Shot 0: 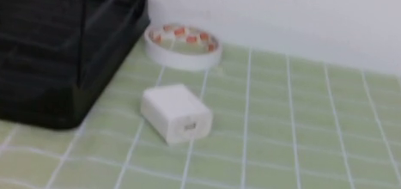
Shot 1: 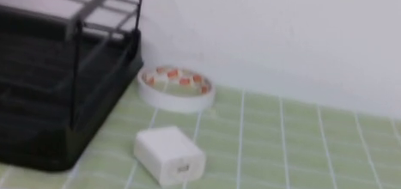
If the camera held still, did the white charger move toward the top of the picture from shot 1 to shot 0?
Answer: Yes
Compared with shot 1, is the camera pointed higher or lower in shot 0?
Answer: Lower
